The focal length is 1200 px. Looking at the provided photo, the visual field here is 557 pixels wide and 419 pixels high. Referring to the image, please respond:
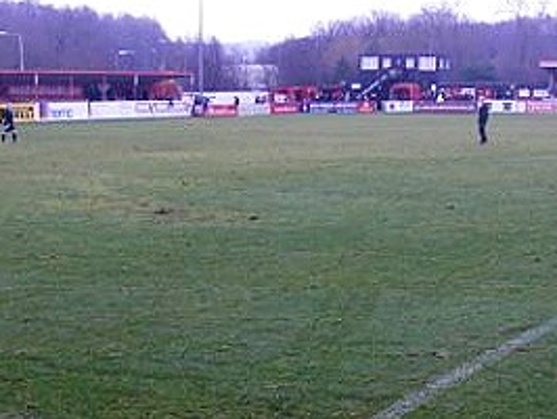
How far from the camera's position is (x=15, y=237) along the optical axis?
20.0 meters

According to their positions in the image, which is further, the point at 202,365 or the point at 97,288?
the point at 97,288

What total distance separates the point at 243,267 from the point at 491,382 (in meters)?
6.71

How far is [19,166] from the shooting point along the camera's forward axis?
36.9m

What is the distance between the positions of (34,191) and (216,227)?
8.44 m

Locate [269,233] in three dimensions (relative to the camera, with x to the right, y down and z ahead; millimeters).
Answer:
(-160, 411, 20391)

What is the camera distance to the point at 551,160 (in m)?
38.8

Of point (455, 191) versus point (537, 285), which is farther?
point (455, 191)

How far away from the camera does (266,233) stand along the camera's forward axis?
66.9 feet

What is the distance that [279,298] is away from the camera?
46.9 feet

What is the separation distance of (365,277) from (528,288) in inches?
85.3

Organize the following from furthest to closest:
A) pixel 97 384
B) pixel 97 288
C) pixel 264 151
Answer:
pixel 264 151 > pixel 97 288 > pixel 97 384

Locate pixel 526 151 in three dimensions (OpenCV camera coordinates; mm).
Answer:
(8904, -2053, 43442)

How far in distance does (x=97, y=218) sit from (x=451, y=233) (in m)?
6.74

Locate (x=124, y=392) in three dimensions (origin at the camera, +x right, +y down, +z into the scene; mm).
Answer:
(-1294, 1540, 10047)

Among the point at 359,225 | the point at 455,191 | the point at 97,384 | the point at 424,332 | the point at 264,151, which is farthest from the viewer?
the point at 264,151

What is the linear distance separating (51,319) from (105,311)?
745 mm

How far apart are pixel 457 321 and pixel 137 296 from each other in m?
3.94

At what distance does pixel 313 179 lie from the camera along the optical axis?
3162cm

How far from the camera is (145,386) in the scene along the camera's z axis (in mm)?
10244

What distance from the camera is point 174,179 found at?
31.9 meters

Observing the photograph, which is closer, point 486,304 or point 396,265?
point 486,304

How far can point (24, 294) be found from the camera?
14.6 metres
